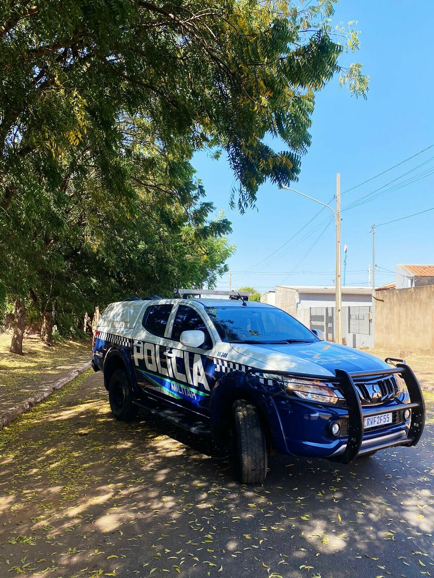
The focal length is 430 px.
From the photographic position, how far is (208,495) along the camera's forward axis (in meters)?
4.10

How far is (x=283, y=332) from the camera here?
18.1ft

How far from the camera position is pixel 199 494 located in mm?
4113

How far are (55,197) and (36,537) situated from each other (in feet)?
17.3

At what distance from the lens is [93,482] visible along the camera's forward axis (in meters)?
4.47

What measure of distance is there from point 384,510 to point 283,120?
4908 millimetres

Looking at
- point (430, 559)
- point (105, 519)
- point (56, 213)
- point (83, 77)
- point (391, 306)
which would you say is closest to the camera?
point (430, 559)

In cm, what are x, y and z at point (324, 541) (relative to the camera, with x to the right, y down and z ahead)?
(81, 191, 326)

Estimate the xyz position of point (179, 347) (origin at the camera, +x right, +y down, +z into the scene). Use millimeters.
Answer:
(-469, 743, 5445)

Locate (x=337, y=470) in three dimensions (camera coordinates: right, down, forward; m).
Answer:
(1.32, 1.99, 4.71)

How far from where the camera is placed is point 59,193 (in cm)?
685

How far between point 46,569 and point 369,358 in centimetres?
346

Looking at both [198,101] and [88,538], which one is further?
[198,101]

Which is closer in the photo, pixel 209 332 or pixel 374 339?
pixel 209 332

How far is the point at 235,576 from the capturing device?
112 inches

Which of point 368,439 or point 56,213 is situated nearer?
point 368,439

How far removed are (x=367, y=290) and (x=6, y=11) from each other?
45.4 metres

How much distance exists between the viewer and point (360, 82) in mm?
6691

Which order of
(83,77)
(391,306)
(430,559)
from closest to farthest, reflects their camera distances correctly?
(430,559), (83,77), (391,306)

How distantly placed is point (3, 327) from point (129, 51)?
44.1ft

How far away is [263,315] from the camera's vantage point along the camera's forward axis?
572 centimetres

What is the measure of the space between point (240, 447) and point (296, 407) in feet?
2.29

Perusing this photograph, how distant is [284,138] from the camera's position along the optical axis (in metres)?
6.16
